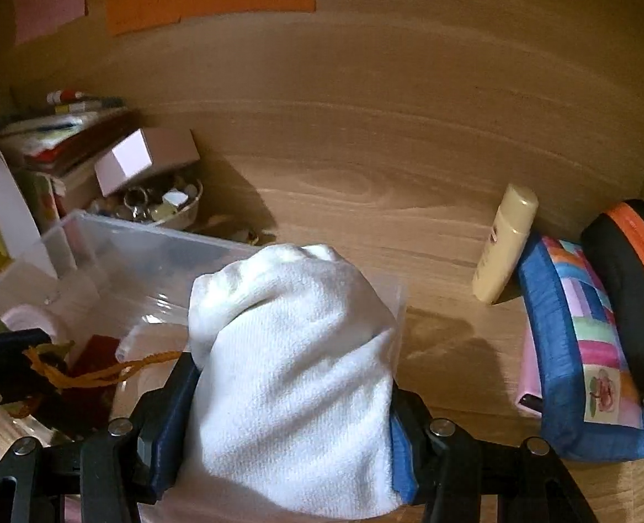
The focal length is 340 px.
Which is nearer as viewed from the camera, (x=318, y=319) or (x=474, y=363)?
(x=318, y=319)

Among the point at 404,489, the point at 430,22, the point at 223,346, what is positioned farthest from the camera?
the point at 430,22

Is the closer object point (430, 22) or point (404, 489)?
point (404, 489)

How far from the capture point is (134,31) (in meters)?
0.232

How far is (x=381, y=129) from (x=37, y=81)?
0.411 metres

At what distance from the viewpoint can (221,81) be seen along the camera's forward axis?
0.258 meters

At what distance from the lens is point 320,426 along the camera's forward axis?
0.261 feet

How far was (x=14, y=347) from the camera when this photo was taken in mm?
103

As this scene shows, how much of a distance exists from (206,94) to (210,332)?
0.823 ft

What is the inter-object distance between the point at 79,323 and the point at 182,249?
12.5 cm

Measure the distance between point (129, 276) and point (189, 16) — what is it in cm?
23.2

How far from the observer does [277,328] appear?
9.0 cm

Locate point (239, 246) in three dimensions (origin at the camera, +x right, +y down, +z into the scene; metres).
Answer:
(-0.048, -0.009, 0.197)

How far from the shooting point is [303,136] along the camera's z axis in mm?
277

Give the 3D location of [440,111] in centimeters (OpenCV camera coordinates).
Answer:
(9.5, -11.7, 23.8)

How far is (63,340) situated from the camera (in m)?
0.162

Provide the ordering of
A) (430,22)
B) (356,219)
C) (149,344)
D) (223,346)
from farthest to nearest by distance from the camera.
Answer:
(356,219) > (430,22) > (149,344) > (223,346)

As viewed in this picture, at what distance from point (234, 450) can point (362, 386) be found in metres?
0.037

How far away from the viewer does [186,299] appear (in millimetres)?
243

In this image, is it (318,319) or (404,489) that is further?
(318,319)

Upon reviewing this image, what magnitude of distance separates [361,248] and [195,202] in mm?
160

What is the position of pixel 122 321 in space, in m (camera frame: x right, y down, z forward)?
(-0.156, 0.047, 0.234)

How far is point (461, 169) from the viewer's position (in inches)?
10.29
